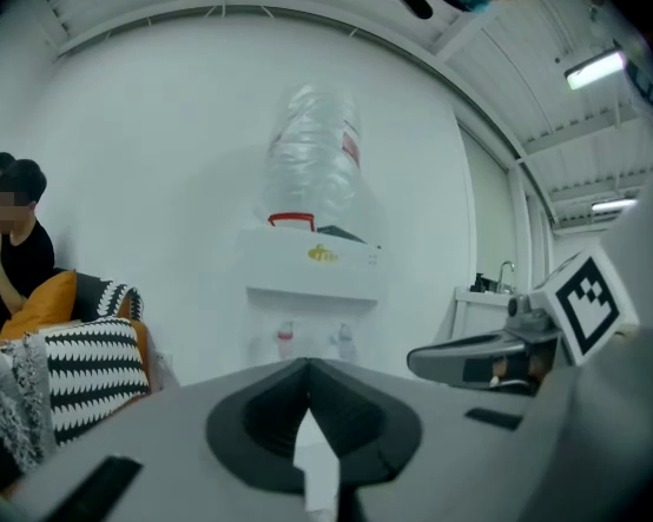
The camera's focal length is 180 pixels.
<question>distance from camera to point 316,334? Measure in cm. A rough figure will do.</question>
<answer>Maybe 33 centimetres.</answer>
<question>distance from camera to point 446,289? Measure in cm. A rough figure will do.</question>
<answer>Maybe 84 centimetres.</answer>
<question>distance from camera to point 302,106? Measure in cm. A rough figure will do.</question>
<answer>Maybe 37 centimetres.</answer>
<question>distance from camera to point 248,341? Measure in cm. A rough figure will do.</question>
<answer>Maybe 27 centimetres.</answer>
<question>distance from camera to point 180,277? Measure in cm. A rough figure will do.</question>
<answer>Maybe 48 centimetres.</answer>
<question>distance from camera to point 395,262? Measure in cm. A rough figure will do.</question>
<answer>Maybe 73 centimetres.</answer>
